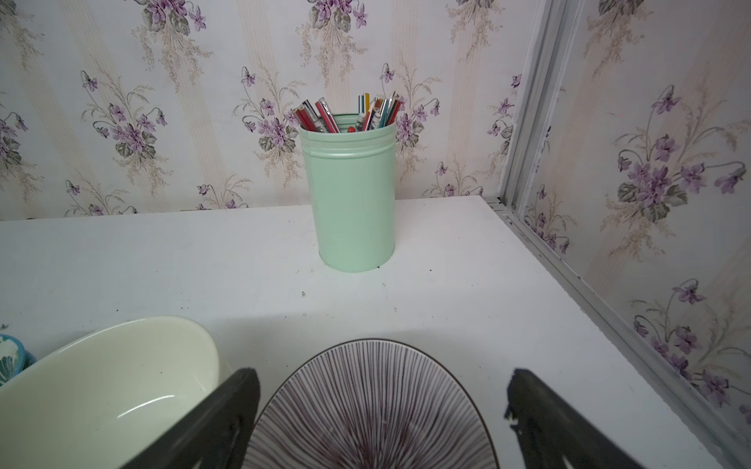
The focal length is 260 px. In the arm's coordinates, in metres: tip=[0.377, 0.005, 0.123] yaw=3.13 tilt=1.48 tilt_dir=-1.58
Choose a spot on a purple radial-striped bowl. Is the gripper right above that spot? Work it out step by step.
Purple radial-striped bowl: at (374, 405)
Going straight down, the gripper lands: below the image
Offset right in the image ≈ -0.004 m
Offset up in the image ≈ 0.033 m
Image right, in the arm's axes = (cos(yaw), sin(yaw)) = (cos(3.13), sin(3.13)) = (-1.000, 0.012)
Image up, in the arm's axes = (-sin(yaw), cos(yaw)) = (-0.012, -1.000)
Move = offset right * image right + offset up * image up = -0.004 * (-1.000, 0.012) + 0.033 * (-0.012, -1.000) = (0.004, -0.033) m
Goal = tip + move = (0.377, 0.005) + (0.004, -0.033) = (0.381, -0.028) m
Distance to move = sqrt(0.004^2 + (-0.033)^2) = 0.033 m
Lined up (within 0.02 m)? 0.033 >= 0.02, so no
